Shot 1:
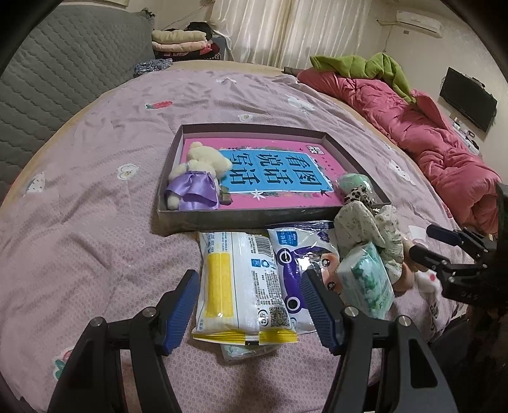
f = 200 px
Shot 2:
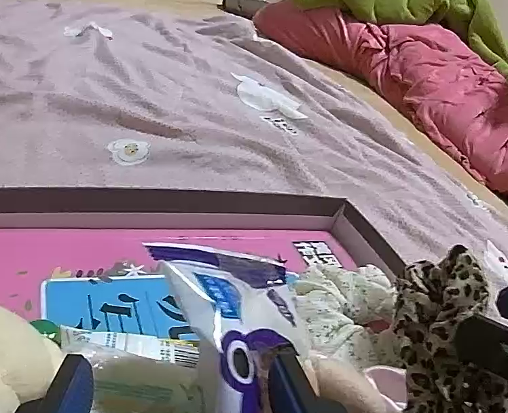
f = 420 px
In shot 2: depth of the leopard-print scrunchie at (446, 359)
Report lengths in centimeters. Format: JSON {"estimate_cm": 16.1}
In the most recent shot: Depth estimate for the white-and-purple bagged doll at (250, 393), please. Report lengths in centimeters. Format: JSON {"estimate_cm": 10.3}
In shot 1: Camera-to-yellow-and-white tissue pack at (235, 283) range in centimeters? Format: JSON {"estimate_cm": 14.2}
